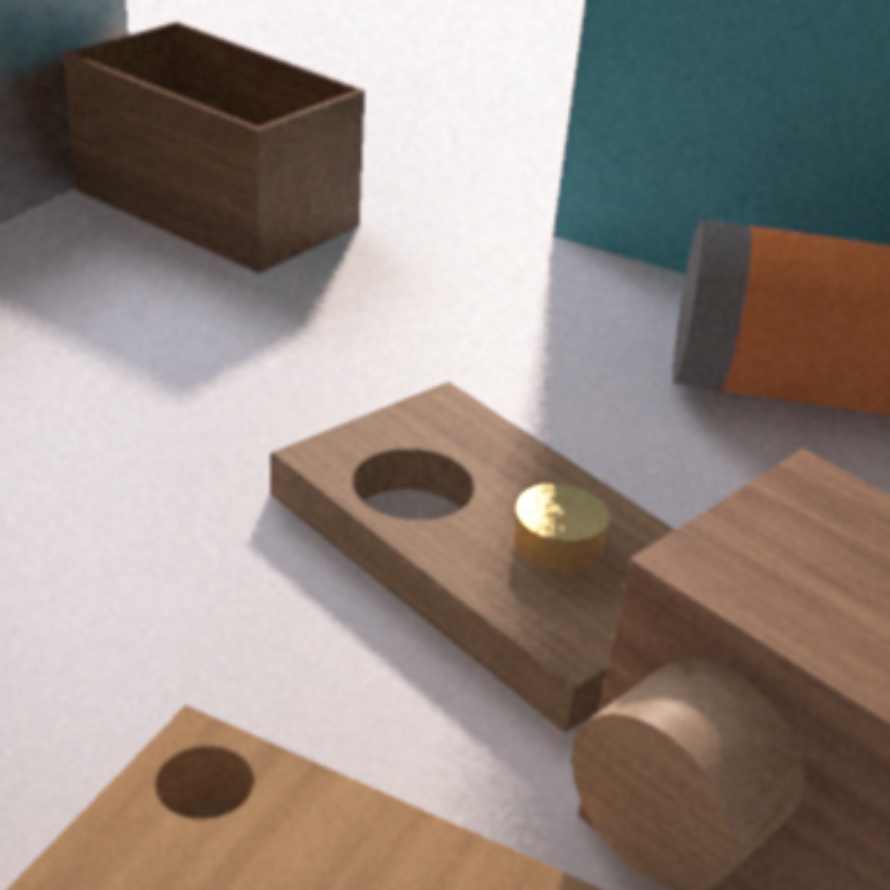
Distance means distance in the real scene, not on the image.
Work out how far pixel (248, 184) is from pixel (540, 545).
Approximately 20 cm
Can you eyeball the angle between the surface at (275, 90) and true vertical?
Approximately 0°
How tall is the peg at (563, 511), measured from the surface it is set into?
Approximately 1 cm
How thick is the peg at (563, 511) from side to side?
Approximately 2 cm
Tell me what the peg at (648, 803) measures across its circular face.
Approximately 4 cm
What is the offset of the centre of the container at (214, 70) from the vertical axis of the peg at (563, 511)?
Approximately 24 cm
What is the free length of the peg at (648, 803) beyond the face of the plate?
Approximately 2 cm
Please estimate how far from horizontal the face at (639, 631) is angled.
Approximately 90°
